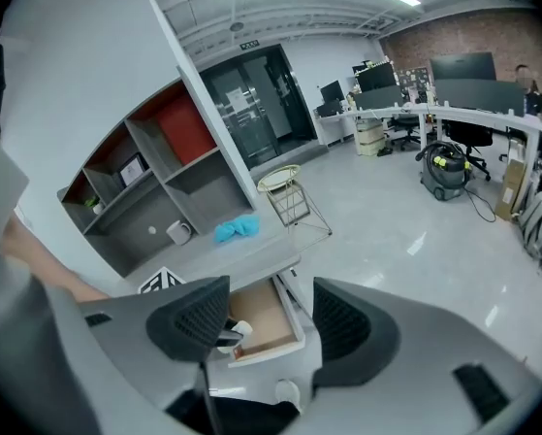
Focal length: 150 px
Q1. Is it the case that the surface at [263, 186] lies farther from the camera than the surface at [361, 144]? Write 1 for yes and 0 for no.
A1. 0

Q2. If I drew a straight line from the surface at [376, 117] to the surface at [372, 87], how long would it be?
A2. 0.39 m.

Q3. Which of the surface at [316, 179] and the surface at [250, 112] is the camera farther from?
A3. The surface at [250, 112].

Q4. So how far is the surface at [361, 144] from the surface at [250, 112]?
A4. 2.30 m.

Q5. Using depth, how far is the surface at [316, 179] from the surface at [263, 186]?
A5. 1.39 m.

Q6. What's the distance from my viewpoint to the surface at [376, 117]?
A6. 1.40 m.

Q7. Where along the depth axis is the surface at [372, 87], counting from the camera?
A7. 1.23 m.

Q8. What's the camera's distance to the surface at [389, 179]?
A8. 1.46 m.

